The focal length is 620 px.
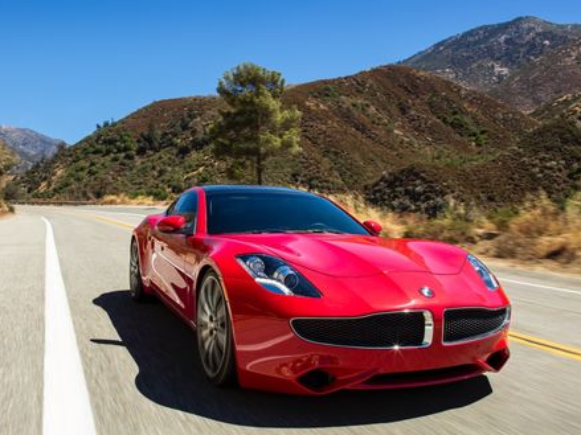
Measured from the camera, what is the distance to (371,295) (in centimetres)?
329

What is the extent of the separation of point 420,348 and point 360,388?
37 centimetres

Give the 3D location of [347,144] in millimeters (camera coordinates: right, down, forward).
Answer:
(6703, -8573, 73584)

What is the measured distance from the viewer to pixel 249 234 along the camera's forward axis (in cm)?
444

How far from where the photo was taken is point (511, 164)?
48.0 m

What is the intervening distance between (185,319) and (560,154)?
4637 centimetres

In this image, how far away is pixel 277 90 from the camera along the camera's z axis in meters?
50.0

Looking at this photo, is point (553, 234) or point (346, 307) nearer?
point (346, 307)

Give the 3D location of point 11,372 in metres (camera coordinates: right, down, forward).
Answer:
(-1.82, 1.01, 4.01)

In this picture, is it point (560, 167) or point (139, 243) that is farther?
point (560, 167)

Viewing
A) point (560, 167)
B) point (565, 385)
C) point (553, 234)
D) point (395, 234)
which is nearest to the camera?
point (565, 385)

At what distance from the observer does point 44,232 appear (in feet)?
59.0

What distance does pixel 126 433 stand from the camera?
300cm

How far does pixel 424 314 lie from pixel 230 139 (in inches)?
1815

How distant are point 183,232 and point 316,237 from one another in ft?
3.98

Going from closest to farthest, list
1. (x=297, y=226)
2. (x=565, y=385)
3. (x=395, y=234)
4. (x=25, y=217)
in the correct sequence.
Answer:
(x=565, y=385) < (x=297, y=226) < (x=395, y=234) < (x=25, y=217)

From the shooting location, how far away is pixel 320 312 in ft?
10.5

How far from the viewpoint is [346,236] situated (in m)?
4.63

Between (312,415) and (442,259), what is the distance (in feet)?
4.61

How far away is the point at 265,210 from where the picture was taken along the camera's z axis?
506 centimetres

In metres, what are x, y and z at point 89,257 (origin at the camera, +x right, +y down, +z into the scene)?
(-3.54, 0.70, 10.88)

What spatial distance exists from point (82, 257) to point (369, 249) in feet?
26.3

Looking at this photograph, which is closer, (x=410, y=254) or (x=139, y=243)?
(x=410, y=254)
